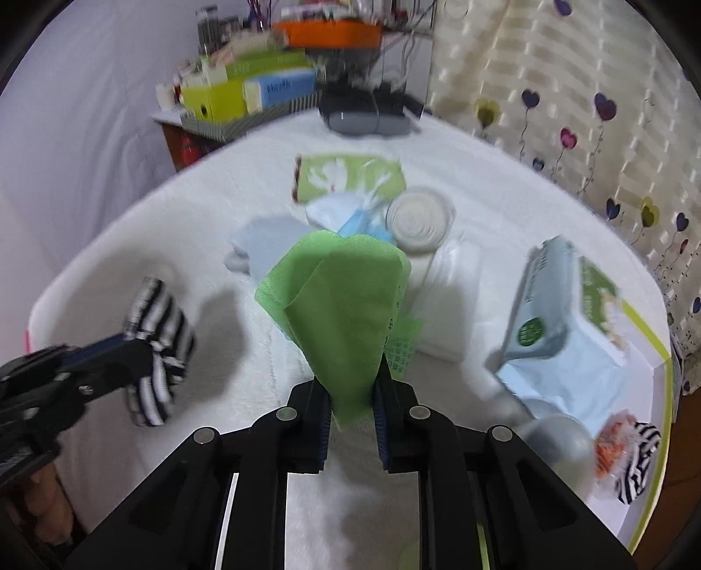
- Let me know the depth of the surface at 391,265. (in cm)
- 9.4 centimeters
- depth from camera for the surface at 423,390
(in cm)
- 16.0 centimeters
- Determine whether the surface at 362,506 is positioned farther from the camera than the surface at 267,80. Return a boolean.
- False
